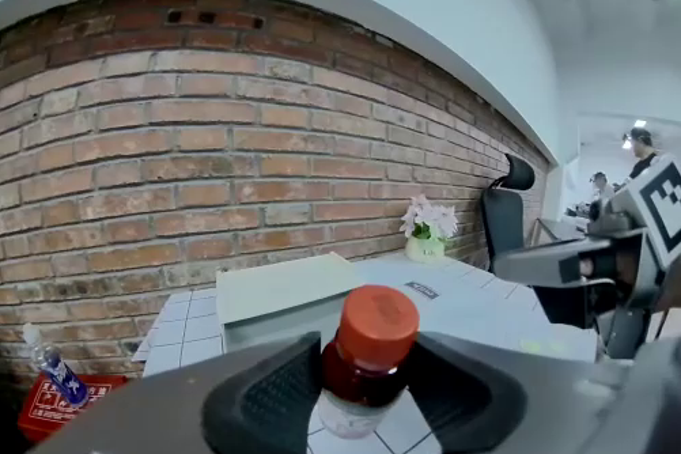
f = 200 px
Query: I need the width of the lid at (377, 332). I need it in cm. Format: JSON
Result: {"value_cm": 3}
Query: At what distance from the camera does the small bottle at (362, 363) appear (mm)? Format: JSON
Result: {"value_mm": 72}
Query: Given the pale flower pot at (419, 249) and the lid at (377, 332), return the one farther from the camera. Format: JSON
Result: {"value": "pale flower pot"}
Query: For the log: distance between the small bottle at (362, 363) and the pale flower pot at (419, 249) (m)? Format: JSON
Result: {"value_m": 0.58}
